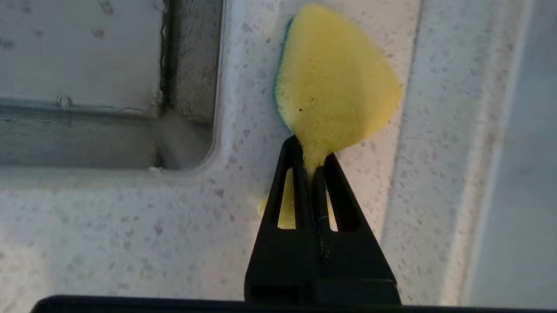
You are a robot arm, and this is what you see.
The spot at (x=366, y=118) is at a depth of 12.6 centimetres.
